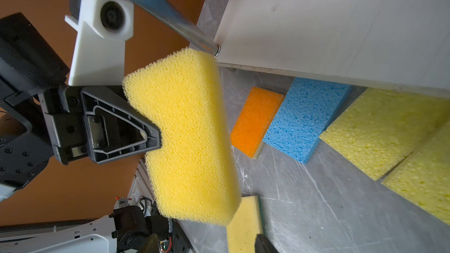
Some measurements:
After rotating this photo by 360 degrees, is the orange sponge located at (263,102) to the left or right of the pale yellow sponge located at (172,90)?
right
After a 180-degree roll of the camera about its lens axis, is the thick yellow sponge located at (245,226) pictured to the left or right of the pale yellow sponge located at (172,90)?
left
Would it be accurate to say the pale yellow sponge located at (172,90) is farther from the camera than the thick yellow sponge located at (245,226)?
no
